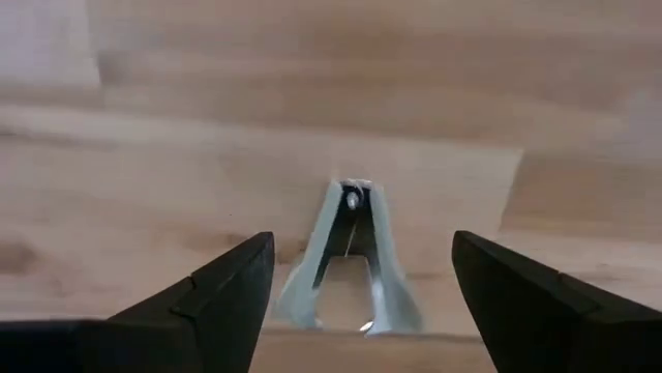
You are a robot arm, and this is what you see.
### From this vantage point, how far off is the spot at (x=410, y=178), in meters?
0.118

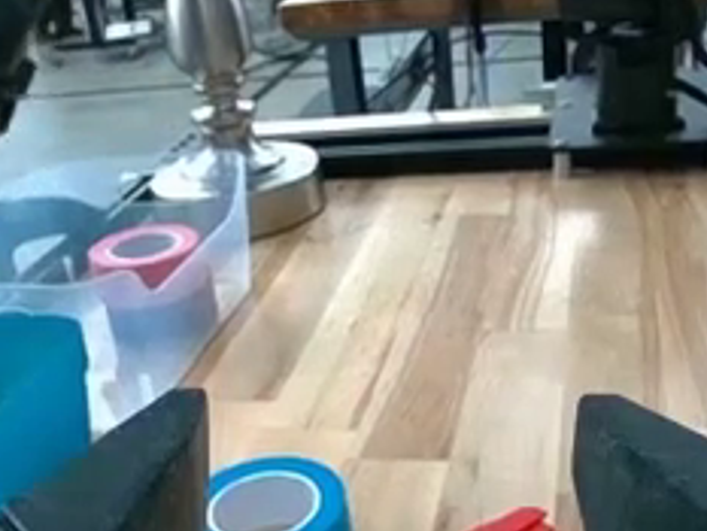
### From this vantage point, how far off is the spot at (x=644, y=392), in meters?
0.458

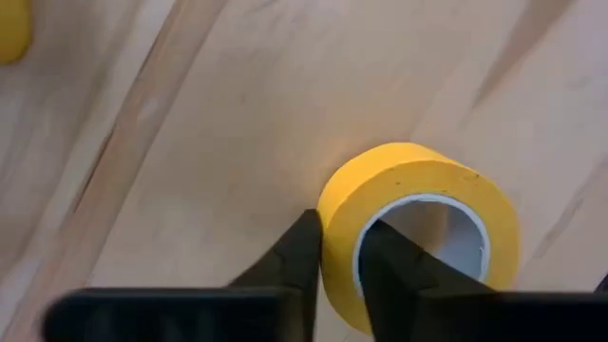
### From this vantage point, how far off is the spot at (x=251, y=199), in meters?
0.110

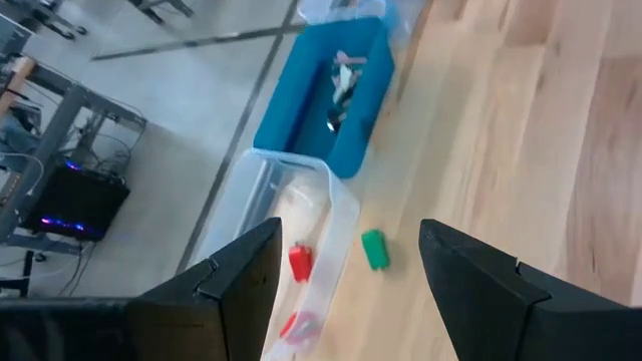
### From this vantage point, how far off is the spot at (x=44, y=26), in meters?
4.694

